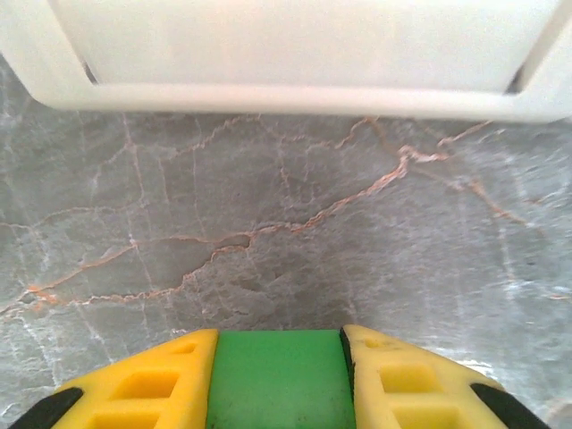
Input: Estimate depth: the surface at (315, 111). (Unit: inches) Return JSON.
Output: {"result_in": 3.1}
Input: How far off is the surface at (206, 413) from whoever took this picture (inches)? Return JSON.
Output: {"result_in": 2.7}
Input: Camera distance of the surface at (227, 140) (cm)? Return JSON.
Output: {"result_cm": 10.8}
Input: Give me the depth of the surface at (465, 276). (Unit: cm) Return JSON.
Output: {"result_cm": 10.9}
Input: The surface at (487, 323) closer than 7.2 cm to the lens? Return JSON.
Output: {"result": false}
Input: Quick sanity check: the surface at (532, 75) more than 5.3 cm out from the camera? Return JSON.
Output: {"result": true}
